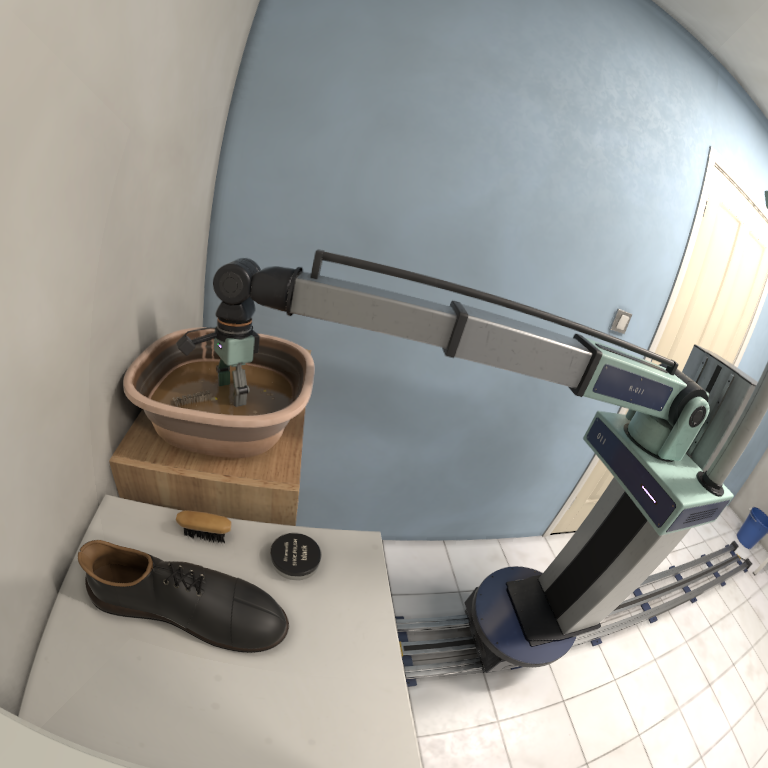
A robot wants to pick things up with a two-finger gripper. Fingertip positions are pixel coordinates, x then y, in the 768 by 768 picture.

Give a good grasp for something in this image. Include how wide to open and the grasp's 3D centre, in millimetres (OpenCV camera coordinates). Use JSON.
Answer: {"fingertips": [[265, 555], [325, 562]], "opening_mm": 90, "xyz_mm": [-130, 258, 500]}

